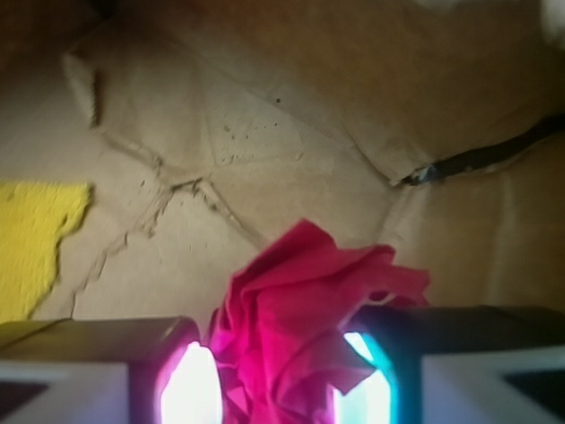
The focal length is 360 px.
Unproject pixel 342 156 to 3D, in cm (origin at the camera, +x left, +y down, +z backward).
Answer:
(-2.7, -2.5, -16.5)

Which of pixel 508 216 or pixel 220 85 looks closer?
pixel 508 216

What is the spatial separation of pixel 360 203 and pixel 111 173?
109 mm

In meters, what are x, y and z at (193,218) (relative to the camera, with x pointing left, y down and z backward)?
(0.038, 0.003, -0.151)

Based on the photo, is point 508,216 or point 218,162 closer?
point 508,216

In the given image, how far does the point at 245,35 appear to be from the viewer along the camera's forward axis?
15.3 cm

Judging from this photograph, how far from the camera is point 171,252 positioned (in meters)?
0.147

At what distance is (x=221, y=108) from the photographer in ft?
0.527

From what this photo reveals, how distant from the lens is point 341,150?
16.5 centimetres

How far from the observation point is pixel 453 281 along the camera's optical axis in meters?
0.126

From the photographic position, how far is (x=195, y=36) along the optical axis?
15.4cm

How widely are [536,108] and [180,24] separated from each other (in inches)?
5.44

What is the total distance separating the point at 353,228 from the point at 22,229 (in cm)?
13.8

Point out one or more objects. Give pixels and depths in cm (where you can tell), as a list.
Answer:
- brown bag floor (287, 146): 16.3 cm
- red paper (299, 306)

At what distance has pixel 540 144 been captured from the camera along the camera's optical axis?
97 millimetres

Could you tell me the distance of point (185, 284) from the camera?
14.5cm

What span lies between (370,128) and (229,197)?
0.068m
